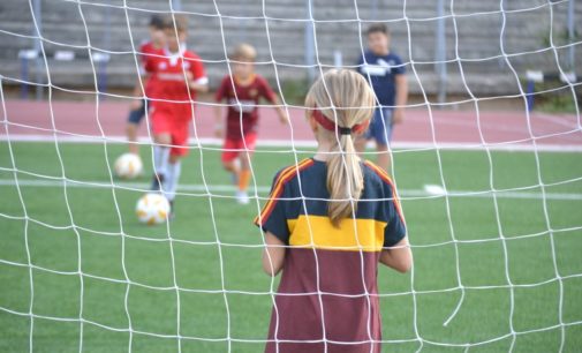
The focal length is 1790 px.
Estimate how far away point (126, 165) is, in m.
19.469
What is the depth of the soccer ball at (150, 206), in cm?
1485.9
